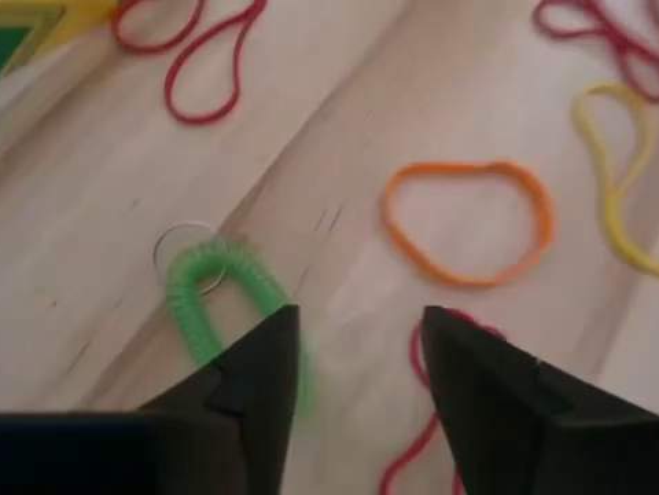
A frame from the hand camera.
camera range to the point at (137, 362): 138mm
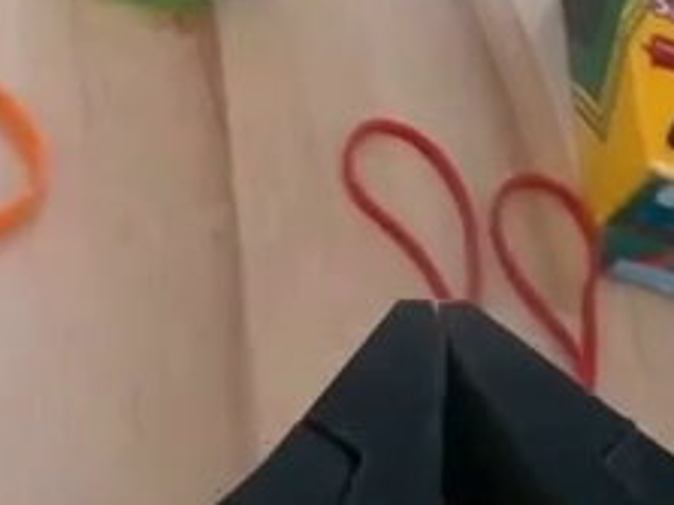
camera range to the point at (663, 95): 240mm
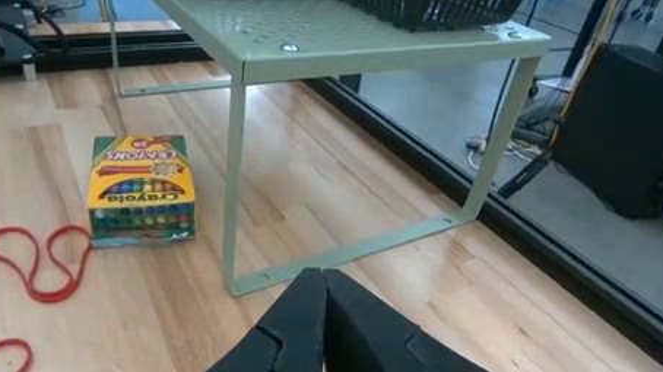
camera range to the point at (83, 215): 333mm
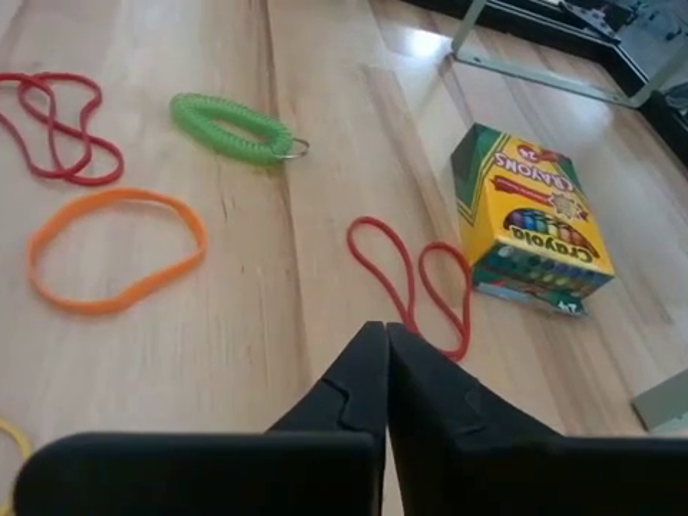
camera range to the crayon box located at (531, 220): 241mm
